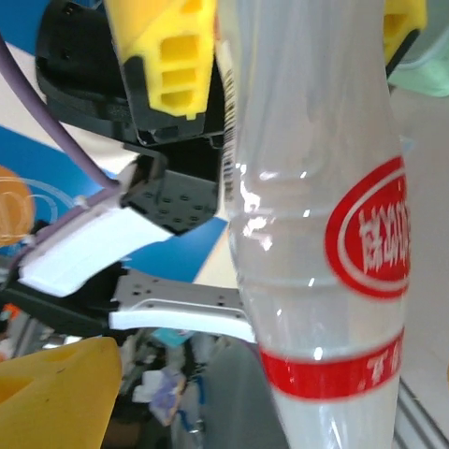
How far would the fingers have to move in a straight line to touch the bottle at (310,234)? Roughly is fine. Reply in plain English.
The bottle at (310,234) lies roughly 3cm from the fingertips.
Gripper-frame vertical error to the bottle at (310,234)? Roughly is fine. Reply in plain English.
The up/down move of the end effector in its own frame that lines it up with the bottle at (310,234) is 3cm up.
